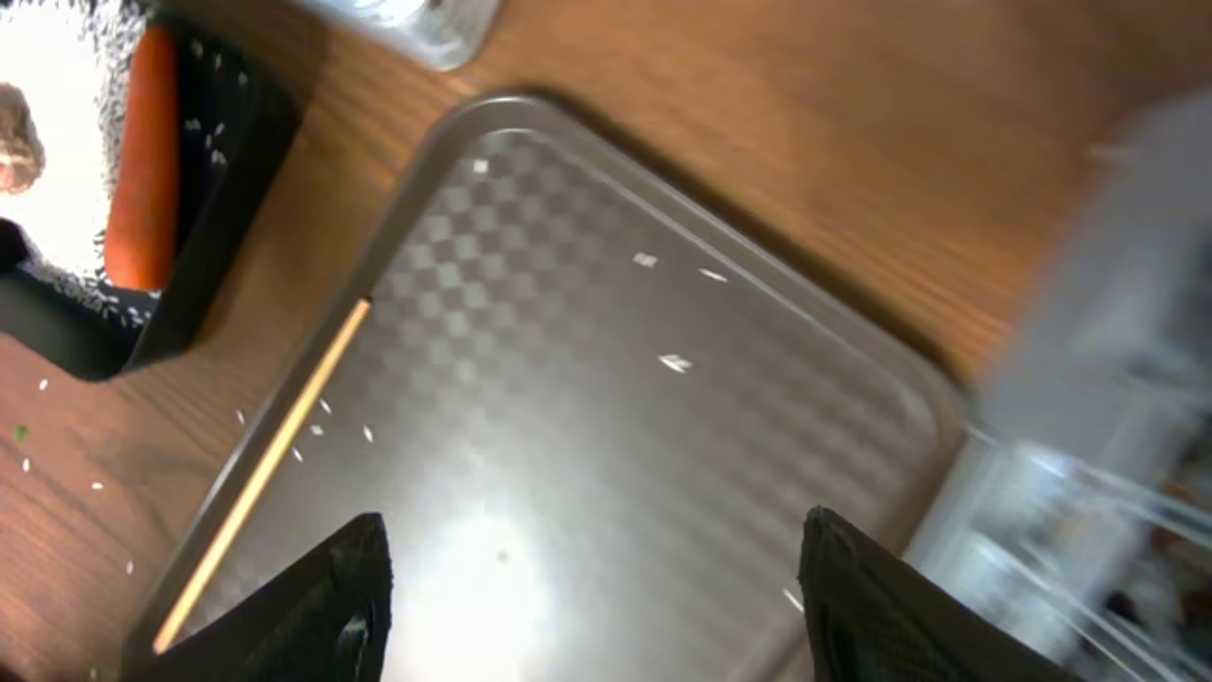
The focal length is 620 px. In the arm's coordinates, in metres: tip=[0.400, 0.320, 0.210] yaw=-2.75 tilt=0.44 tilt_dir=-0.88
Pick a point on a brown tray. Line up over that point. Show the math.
Brown tray: pixel (595, 398)
Spot straight below the gripper: (660, 402)
Gap right in the picture ≈ -0.033 m
Gap up in the picture ≈ 0.002 m
Picture right, in the arm's axes = (cos(yaw), sin(yaw)) = (cos(-2.75), sin(-2.75)) = (-0.924, -0.382)
Picture up, in the arm's axes = (-sin(yaw), cos(yaw)) = (0.382, -0.924)
Move = gap right · picture right + gap up · picture up = -0.033 · (-0.924, -0.382) + 0.002 · (0.382, -0.924) = (0.031, 0.011) m
Target = tip + move = (0.400, 0.320) + (0.031, 0.011) = (0.431, 0.331) m
Distance to move = √(0.031² + 0.011²) = 0.033 m
Lined up before the move (within 0.02 m)? 0.033 ≥ 0.02, so no
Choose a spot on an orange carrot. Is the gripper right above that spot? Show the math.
Orange carrot: pixel (141, 235)
Spot straight below the gripper: (660, 402)
Gap right in the picture ≈ -0.264 m
Gap up in the picture ≈ 0.084 m
Picture right, in the arm's axes = (cos(yaw), sin(yaw)) = (cos(-2.75), sin(-2.75)) = (-0.924, -0.382)
Picture up, in the arm's axes = (-sin(yaw), cos(yaw)) = (0.382, -0.924)
Move = gap right · picture right + gap up · picture up = -0.264 · (-0.924, -0.382) + 0.084 · (0.382, -0.924) = (0.276, 0.023) m
Target = tip + move = (0.400, 0.320) + (0.276, 0.023) = (0.676, 0.343) m
Distance to move = √(0.276² + 0.023²) = 0.277 m
Lined up (within 0.02 m)? 0.277 ≥ 0.02, so no
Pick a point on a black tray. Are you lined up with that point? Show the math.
Black tray: pixel (99, 347)
Spot straight below the gripper: (660, 402)
Gap right in the picture ≈ -0.304 m
Gap up in the picture ≈ 0.027 m
Picture right, in the arm's axes = (cos(yaw), sin(yaw)) = (cos(-2.75), sin(-2.75)) = (-0.924, -0.382)
Picture up, in the arm's axes = (-sin(yaw), cos(yaw)) = (0.382, -0.924)
Move = gap right · picture right + gap up · picture up = -0.304 · (-0.924, -0.382) + 0.027 · (0.382, -0.924) = (0.291, 0.091) m
Target = tip + move = (0.400, 0.320) + (0.291, 0.091) = (0.691, 0.411) m
Distance to move = √(0.291² + 0.091²) = 0.305 m
Lined up (within 0.02 m)? 0.305 ≥ 0.02, so no
